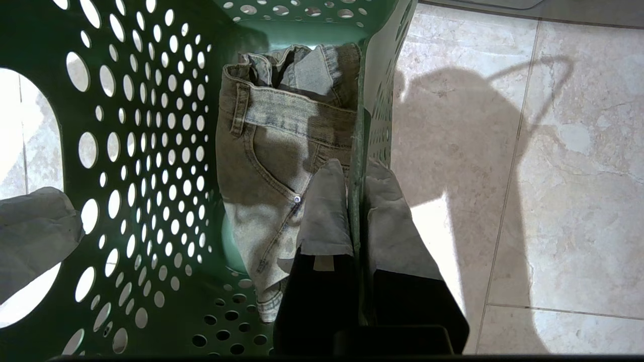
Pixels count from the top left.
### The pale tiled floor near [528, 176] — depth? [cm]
43.9 cm.

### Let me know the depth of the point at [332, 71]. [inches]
12.7 in.

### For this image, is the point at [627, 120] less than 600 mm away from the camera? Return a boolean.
True

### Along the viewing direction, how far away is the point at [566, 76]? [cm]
41.6 cm.

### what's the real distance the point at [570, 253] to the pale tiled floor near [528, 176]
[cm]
12.5 cm.

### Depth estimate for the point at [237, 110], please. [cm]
31.0 cm.

